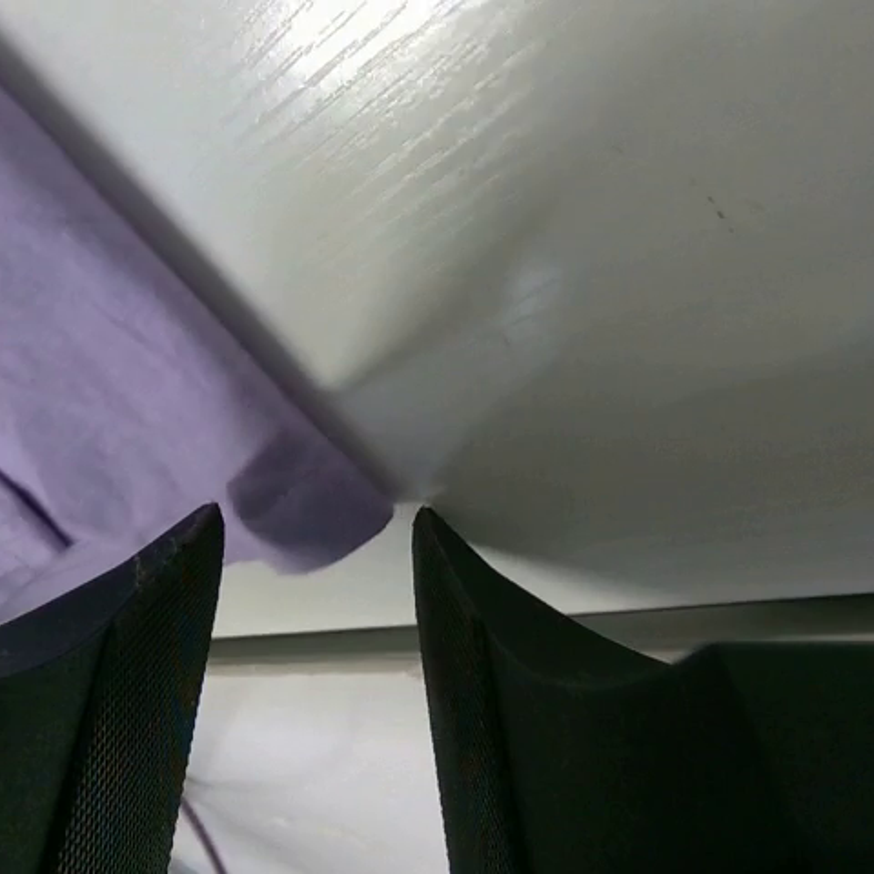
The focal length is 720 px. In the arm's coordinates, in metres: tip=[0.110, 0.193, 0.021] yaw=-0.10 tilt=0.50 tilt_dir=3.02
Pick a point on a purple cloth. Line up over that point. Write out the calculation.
Purple cloth: at (6, 390)
Where the gripper would land: (316, 523)
Offset right in the image ≈ -0.075 m
Offset up in the image ≈ 0.011 m
Image right, in the arm's axes = (cos(yaw), sin(yaw)) = (cos(-0.10), sin(-0.10)) = (0.995, -0.100)
Image up, in the arm's axes = (-sin(yaw), cos(yaw)) = (0.100, 0.995)
Move = offset right × image right + offset up × image up = -0.075 × (0.995, -0.100) + 0.011 × (0.100, 0.995) = (-0.074, 0.018) m
New position = tip + move = (0.110, 0.193) + (-0.074, 0.018) = (0.036, 0.211) m
Length of the move = √((-0.074)² + 0.018²) = 0.076 m
Already lined up (within 0.02 m)? 0.076 ≥ 0.02, so no
